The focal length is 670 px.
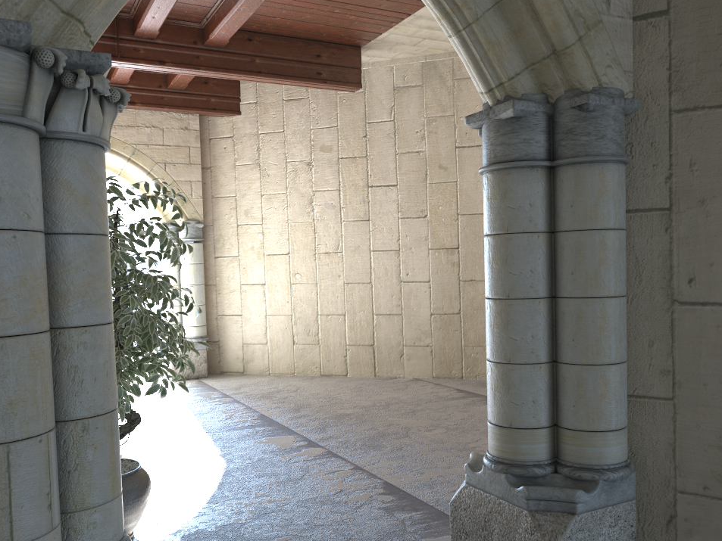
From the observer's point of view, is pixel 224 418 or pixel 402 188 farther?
pixel 402 188

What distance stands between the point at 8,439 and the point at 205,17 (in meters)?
5.00

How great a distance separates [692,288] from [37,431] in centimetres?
210

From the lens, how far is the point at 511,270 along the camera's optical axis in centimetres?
238

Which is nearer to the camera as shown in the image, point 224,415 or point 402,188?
point 224,415

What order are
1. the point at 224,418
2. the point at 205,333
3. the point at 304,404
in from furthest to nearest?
the point at 205,333, the point at 304,404, the point at 224,418

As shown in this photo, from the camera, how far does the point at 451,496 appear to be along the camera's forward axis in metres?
3.38

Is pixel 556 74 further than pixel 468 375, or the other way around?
pixel 468 375

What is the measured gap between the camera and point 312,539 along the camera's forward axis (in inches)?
113

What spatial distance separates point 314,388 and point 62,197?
5153mm

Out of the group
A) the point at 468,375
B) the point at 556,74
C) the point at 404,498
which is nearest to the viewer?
the point at 556,74

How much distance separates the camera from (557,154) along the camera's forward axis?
7.76 ft

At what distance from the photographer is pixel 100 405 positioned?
1.70m

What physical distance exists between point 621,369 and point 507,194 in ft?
2.39

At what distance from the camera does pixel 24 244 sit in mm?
1489

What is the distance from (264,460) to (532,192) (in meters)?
2.58

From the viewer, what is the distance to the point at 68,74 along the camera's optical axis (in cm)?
162

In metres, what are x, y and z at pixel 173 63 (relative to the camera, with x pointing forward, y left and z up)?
(5.80, 1.59, 1.75)

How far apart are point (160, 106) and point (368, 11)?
265cm

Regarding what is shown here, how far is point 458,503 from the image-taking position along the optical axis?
103 inches

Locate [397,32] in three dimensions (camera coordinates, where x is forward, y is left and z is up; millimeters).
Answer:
(6318, -335, 2190)

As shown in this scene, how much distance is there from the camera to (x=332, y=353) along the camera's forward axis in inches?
289

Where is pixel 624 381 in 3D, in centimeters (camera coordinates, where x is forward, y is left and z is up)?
(234, -92, -39)
